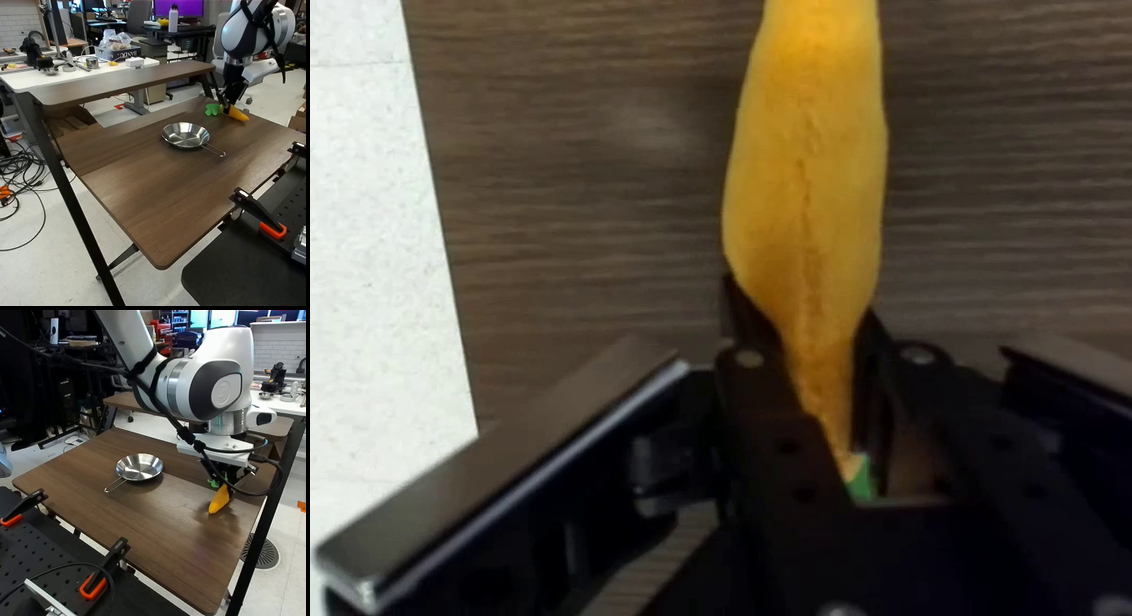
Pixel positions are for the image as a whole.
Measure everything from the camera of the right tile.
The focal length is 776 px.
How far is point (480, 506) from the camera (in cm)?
9.1
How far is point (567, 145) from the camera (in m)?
0.176
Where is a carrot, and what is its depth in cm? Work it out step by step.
Position in the image: (810, 139)
Edges: (725, 179), (885, 191)
Apparent span = √((885 - 725)² + (191 - 179)²) = 160 px
Physical span ≈ 3.0 cm
Distance = focal length × physical span / apparent span = 776 × 3.0 / 160 = 14.6 cm
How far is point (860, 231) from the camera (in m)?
0.141
